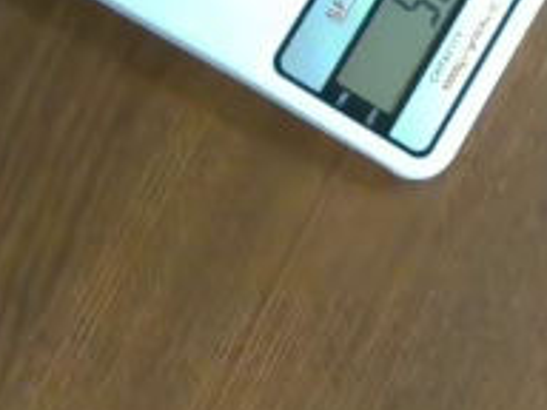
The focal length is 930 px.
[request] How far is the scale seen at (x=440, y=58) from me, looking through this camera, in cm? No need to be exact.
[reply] Somewhere near 29 centimeters.
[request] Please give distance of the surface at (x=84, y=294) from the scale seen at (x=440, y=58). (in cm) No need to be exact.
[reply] Around 13 centimeters.
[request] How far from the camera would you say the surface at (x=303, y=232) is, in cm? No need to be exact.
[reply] Its depth is about 30 centimeters.
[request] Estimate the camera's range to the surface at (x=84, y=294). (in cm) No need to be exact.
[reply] 31 centimeters or so.
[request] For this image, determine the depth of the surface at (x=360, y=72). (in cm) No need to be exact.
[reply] 29 centimeters, roughly.
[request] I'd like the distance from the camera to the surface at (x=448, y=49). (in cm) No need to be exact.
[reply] Maybe 29 centimeters.
